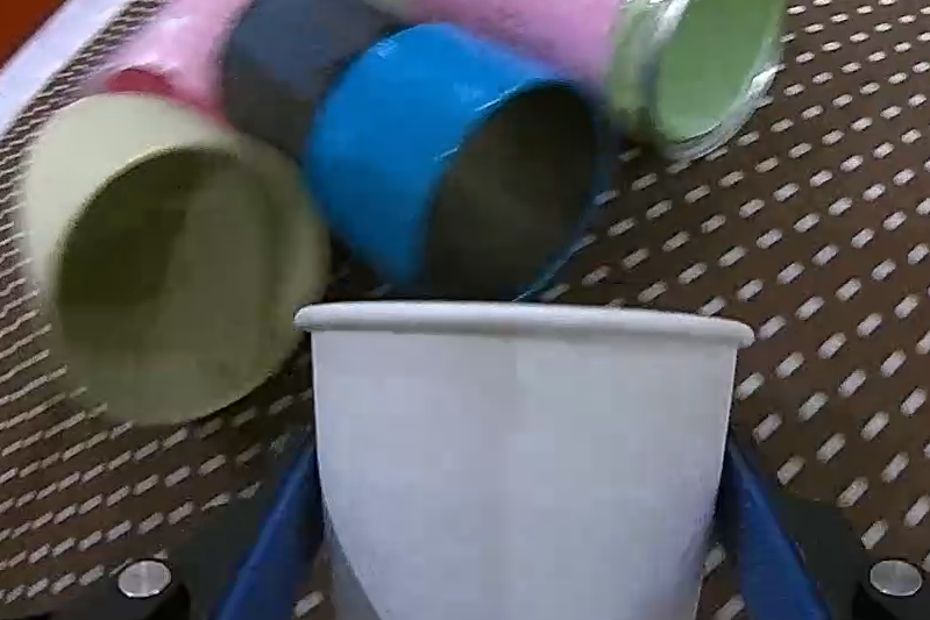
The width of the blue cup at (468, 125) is 8cm.
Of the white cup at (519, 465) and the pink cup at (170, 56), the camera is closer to the white cup.
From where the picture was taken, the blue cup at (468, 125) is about 15cm away.
